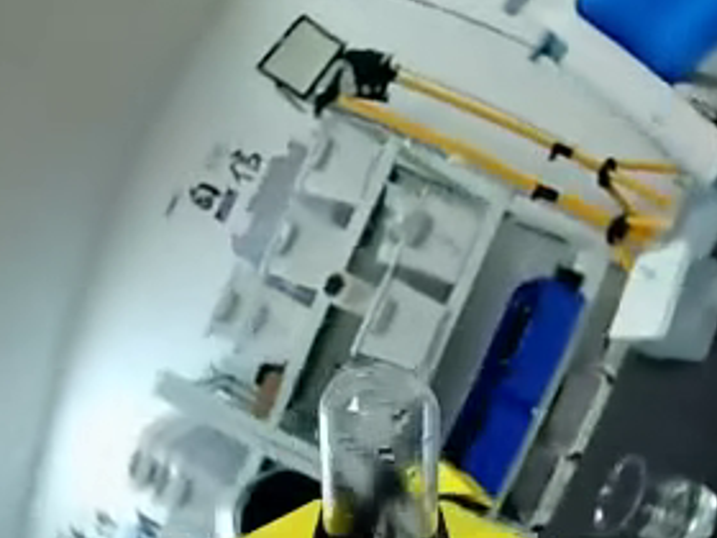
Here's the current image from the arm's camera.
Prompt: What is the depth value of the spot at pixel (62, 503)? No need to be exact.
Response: The spot at pixel (62, 503) sits about 246 centimeters away.

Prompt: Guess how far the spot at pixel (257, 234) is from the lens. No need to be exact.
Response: Roughly 243 centimeters from the viewpoint.

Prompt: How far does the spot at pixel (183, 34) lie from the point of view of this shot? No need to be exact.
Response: Approximately 243 centimeters.

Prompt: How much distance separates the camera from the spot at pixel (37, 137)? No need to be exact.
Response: I'd estimate 183 centimeters.

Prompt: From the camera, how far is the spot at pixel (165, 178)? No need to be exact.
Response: The spot at pixel (165, 178) sits about 253 centimeters away.

